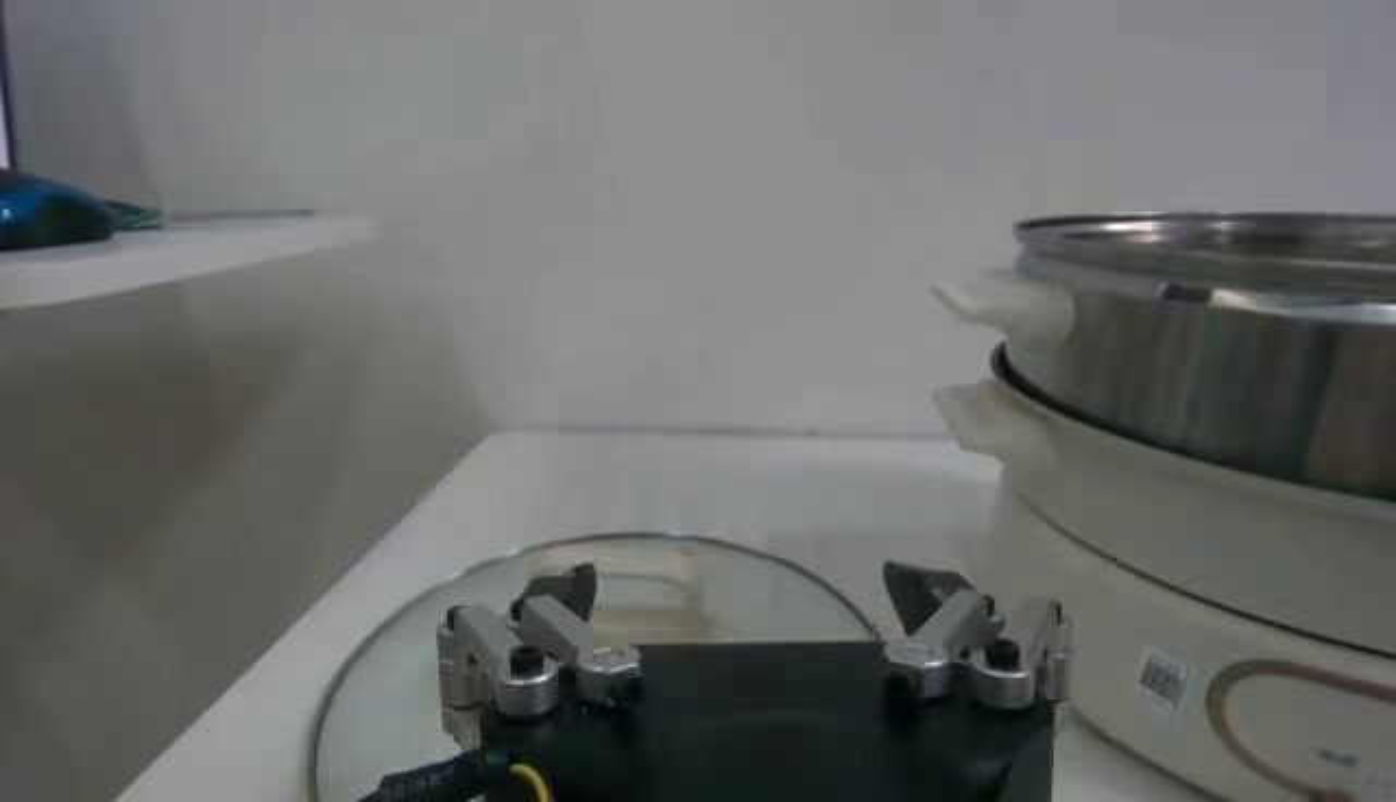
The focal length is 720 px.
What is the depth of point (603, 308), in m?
0.68
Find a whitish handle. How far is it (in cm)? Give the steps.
Pixel: (1006, 301)
Edges: (945, 283), (1071, 328)
Size in the image = √((1071 - 945)² + (328 - 283)²) = 134 px
Actual size ≈ 6.3 cm
Depth = focal length · actual size / size in the image = 720 · 6.3 / 134 = 33.9 cm
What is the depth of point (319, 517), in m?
0.77
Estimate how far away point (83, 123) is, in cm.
65.1
